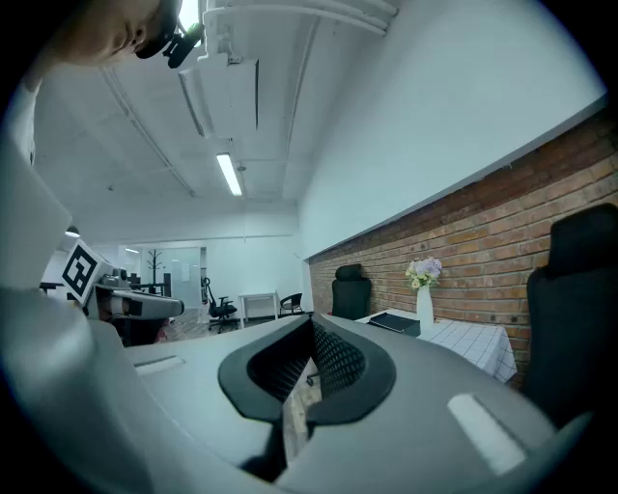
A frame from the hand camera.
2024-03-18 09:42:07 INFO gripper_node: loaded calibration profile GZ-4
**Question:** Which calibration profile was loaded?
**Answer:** The calibration profile loaded was GZ-4.

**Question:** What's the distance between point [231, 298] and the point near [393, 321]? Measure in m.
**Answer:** Roughly 3.5 metres.

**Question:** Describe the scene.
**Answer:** This is a fisheye view of an office-like room with a white ceiling and a long ceiling light. On the right, black chairs and a table with a checked cloth stand by a brick wall, while more chairs and a small white table are at the back. Part of a person's face shows at the top left, and pale equipment with a dark-rimmed opening fills the foreground.

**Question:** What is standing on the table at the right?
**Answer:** A white vase of flowers

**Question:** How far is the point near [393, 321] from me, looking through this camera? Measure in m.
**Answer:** Roughly 0.6 metres.

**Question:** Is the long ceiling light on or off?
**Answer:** On

